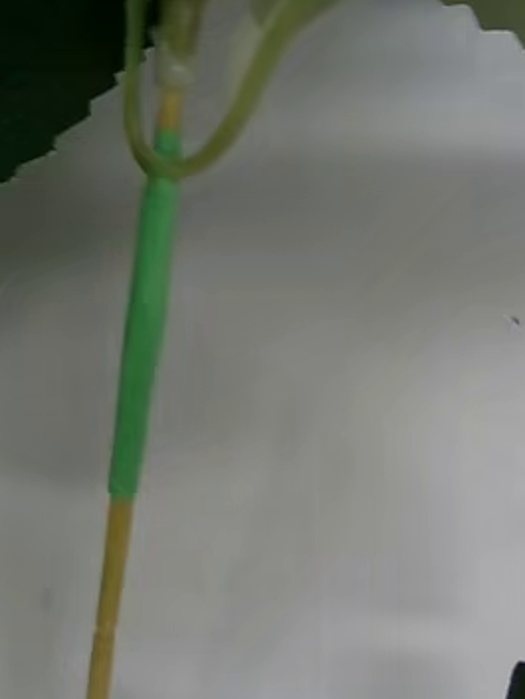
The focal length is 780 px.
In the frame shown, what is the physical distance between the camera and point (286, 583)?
0.132m

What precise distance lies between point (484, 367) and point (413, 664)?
0.049 meters

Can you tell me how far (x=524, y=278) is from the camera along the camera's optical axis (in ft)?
0.408

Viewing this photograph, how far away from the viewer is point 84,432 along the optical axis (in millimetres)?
135

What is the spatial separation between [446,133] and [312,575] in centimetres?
7.4

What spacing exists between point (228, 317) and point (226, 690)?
6.3 cm

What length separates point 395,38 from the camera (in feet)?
0.407

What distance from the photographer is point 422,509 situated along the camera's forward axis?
0.422ft

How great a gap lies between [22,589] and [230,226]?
0.245 ft

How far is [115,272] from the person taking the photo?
0.133 metres

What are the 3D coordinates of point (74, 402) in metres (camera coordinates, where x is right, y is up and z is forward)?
(-0.033, -0.009, 0.135)

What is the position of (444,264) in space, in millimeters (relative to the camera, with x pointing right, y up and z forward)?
(28, 14, 126)

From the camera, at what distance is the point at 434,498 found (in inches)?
5.05

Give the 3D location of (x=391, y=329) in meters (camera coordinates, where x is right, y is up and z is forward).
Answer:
(0.020, 0.003, 0.127)

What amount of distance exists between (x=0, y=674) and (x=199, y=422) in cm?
6.0

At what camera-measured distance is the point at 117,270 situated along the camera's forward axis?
13.3cm

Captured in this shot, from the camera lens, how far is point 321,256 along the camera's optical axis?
0.420 ft
